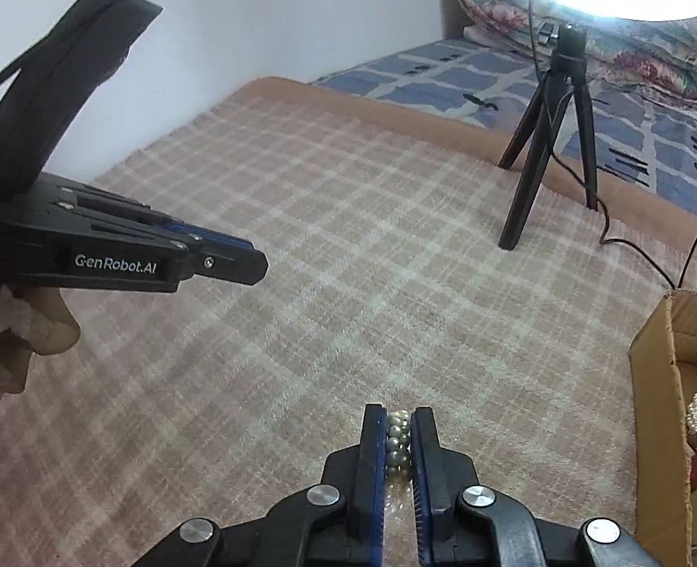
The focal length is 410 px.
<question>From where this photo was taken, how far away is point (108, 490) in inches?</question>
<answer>7.9 inches or so.</answer>
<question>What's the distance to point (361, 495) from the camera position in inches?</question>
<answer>2.8 inches from the camera.</answer>
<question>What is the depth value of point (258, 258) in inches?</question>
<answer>Close to 8.1 inches.</answer>
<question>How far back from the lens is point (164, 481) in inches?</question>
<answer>I'd say 8.1 inches.</answer>
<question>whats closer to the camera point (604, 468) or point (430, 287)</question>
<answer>That would be point (604, 468).</answer>
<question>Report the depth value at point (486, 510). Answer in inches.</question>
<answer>2.4 inches.</answer>
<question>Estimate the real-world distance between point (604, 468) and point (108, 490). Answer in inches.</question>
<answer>~12.1 inches</answer>
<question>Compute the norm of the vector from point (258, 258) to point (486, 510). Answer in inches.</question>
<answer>My estimate is 6.7 inches.</answer>
